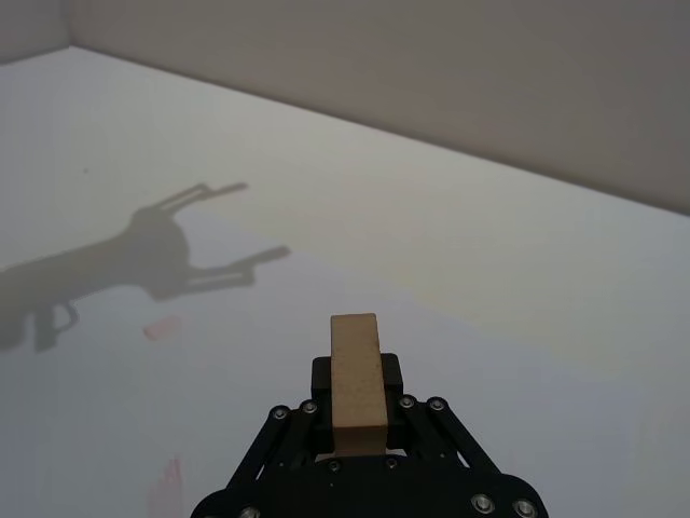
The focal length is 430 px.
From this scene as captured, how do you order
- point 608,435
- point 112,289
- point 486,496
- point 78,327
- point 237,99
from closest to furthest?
1. point 486,496
2. point 608,435
3. point 78,327
4. point 112,289
5. point 237,99

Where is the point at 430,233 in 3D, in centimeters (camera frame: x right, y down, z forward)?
(5.8, -1.8, 29.4)

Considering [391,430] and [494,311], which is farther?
[494,311]

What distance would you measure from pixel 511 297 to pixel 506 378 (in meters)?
0.057

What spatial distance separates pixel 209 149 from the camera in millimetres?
383

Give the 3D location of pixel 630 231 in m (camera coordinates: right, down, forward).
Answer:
(0.199, -0.020, 0.295)

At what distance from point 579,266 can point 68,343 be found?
0.304 metres

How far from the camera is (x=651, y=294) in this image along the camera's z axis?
25.0 centimetres

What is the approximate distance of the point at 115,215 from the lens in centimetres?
30.9

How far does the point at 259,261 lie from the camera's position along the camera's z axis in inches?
10.77

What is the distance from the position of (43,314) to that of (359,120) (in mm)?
312

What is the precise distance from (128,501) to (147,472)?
0.012 metres

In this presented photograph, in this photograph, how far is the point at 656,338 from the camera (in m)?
0.228

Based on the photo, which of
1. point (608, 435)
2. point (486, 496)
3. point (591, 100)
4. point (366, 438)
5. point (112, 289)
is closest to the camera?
point (486, 496)

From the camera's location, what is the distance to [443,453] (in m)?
0.120

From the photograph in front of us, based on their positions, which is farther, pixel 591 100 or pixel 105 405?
pixel 591 100

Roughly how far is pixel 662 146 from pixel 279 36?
342 millimetres

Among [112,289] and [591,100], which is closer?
[112,289]

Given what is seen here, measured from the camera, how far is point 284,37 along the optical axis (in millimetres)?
413

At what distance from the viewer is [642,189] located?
12.45 inches

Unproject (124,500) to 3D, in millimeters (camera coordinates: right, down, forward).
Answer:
(-90, 97, 169)

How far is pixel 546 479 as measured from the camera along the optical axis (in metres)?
0.176

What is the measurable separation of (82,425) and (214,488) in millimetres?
72
